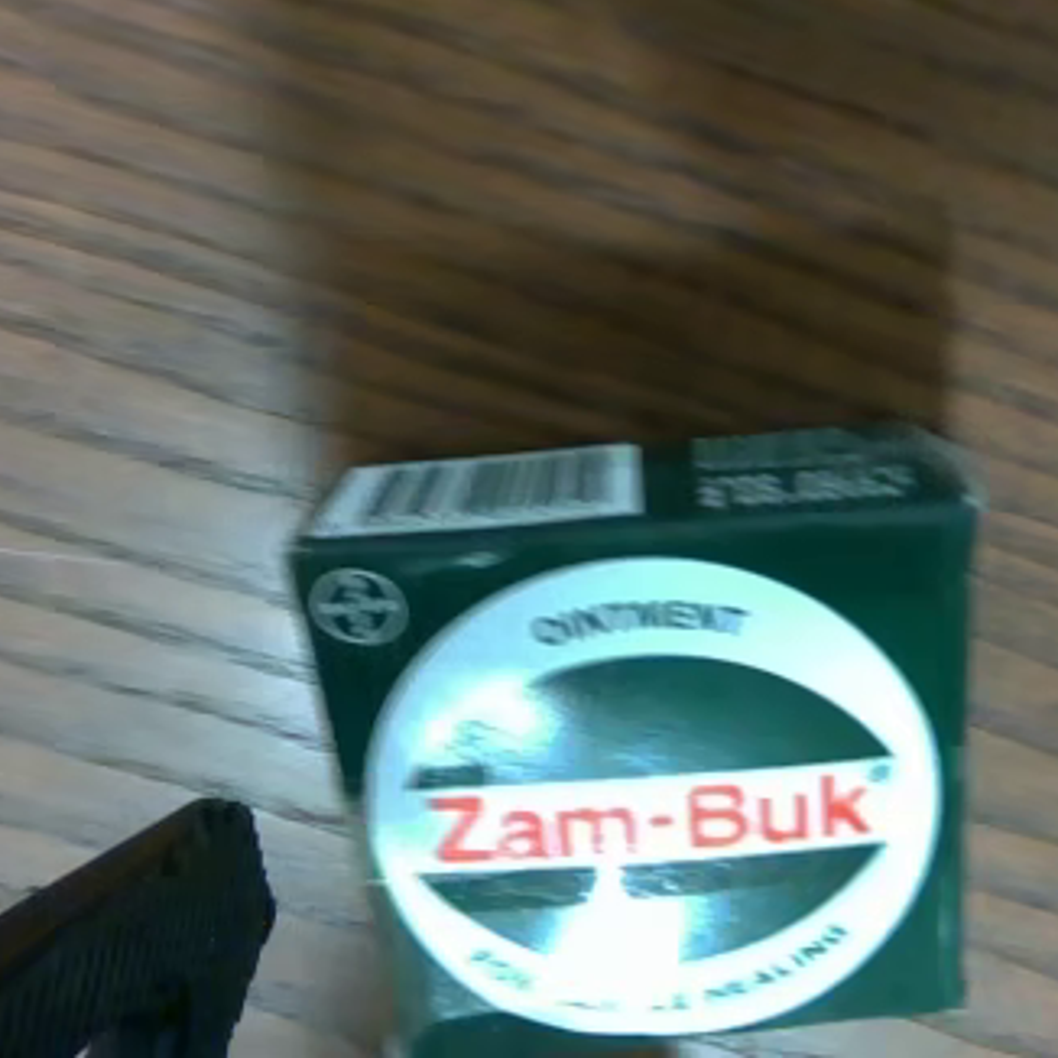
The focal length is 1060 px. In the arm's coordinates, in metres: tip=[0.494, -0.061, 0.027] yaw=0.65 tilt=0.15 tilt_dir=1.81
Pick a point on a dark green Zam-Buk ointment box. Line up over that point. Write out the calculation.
Dark green Zam-Buk ointment box: at (637, 634)
Spot straight below the gripper: (671, 801)
Gap right in the image ≈ -0.003 m
Gap up in the image ≈ 0.017 m
Image right, in the arm's axes = (cos(yaw), sin(yaw)) = (cos(0.65), sin(0.65)) = (0.796, 0.605)
Image up, in the arm's axes = (-sin(yaw), cos(yaw)) = (-0.605, 0.796)
Move = gap right × image right + gap up × image up = -0.003 × (0.796, 0.605) + 0.017 × (-0.605, 0.796) = (-0.013, 0.012) m
New position = tip + move = (0.494, -0.061) + (-0.013, 0.012) = (0.481, -0.049) m
Length of the move = √((-0.013)² + 0.012²) = 0.018 m
Already lined up (within 0.02 m)? 0.018 < 0.02, so yes
